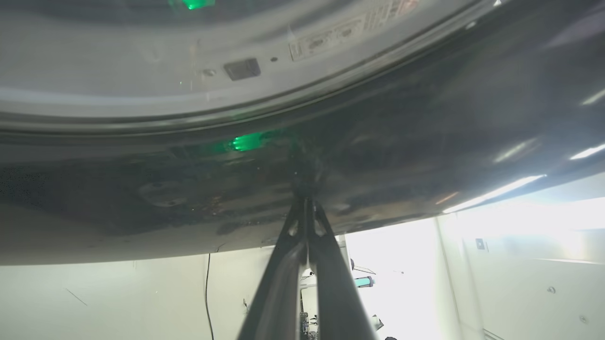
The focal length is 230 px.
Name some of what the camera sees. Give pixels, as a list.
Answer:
- door (378, 156)

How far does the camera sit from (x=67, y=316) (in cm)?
41.6

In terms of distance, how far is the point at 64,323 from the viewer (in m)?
0.41

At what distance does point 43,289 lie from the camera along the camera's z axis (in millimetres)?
380

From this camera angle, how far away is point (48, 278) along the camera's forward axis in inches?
15.56

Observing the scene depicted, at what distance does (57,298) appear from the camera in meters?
0.40
